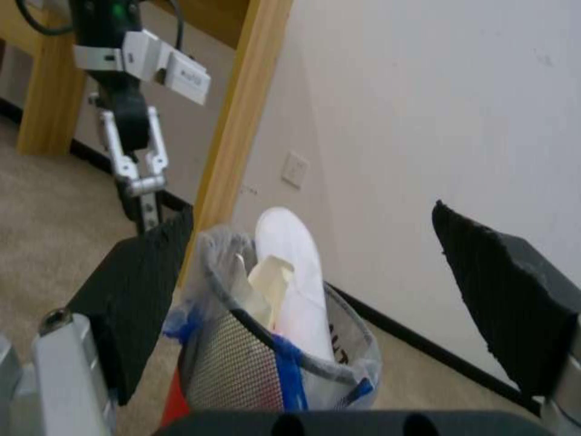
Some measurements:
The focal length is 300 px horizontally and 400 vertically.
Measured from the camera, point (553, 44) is 110.1 cm away.
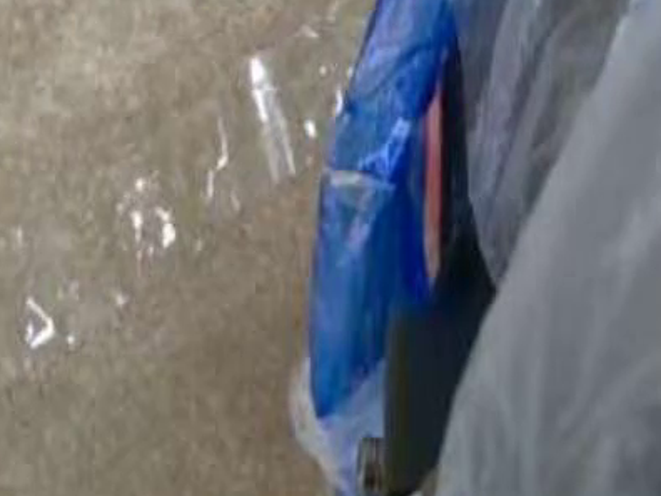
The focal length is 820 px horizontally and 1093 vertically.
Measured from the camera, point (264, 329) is 33.9 cm away.
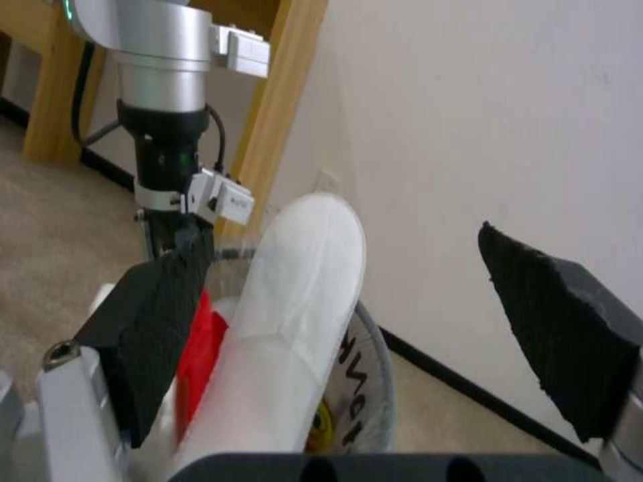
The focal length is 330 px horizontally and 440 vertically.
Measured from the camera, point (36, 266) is 66.5 cm away.
